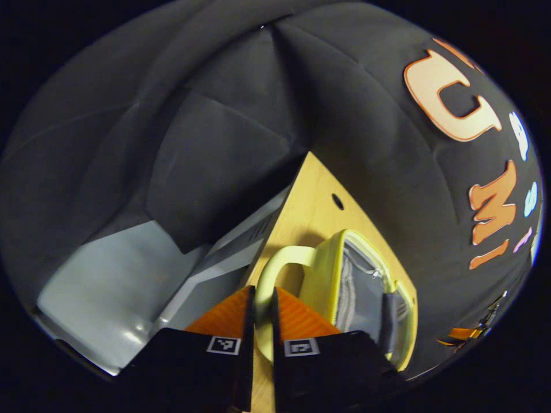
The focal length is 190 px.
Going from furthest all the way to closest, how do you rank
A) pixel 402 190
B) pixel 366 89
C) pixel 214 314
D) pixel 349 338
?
pixel 402 190
pixel 366 89
pixel 214 314
pixel 349 338

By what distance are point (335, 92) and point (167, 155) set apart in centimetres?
59.5

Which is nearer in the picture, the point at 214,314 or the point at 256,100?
the point at 214,314

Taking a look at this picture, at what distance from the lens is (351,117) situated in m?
0.43

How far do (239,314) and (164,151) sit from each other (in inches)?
25.67

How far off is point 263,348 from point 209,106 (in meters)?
0.63

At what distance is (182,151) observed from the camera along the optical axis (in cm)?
55.9

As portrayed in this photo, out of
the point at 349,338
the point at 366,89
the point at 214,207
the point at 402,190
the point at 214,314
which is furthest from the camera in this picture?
the point at 214,207

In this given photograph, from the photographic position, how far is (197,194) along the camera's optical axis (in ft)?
2.29

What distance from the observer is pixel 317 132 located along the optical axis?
50.9cm

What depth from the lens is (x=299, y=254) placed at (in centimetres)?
19.2

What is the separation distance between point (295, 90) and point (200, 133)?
13.32 inches

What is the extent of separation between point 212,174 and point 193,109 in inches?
11.10

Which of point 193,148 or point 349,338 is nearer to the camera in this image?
point 349,338

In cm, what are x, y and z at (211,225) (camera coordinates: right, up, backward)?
(-29.2, -9.6, -79.9)

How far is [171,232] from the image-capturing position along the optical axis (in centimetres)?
85.4

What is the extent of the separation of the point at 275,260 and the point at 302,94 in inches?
19.97

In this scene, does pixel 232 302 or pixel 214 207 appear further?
pixel 214 207

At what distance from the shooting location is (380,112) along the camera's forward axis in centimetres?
38.5

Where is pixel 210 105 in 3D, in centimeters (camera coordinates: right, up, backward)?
(-19.3, 35.6, -45.9)

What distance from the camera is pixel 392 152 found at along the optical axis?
451mm

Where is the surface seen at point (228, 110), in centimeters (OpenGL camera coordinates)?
(-14.3, 34.1, -48.9)

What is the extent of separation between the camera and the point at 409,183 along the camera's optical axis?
0.49 m
